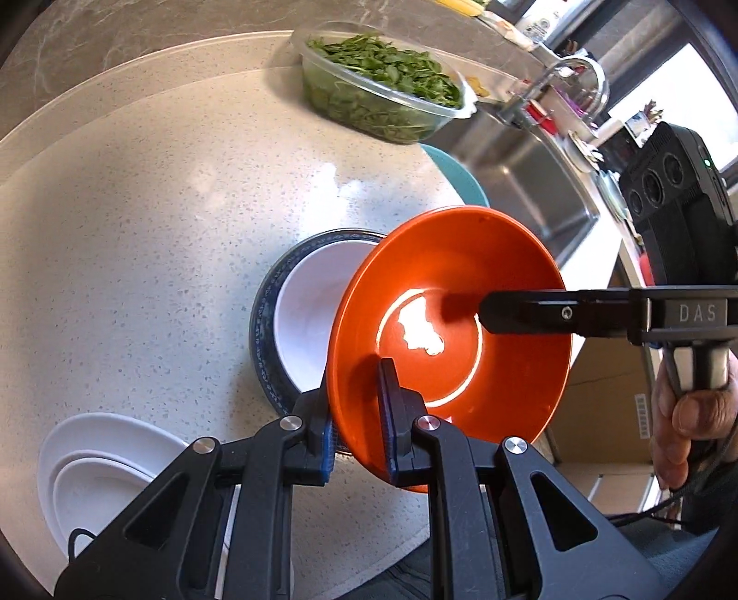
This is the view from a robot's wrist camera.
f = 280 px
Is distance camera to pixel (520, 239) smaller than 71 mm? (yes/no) No
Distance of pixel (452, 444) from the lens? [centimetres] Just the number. 6.6
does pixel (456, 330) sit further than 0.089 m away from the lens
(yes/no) Yes
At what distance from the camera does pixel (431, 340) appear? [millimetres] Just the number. 139
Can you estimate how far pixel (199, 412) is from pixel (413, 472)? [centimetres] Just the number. 12.0
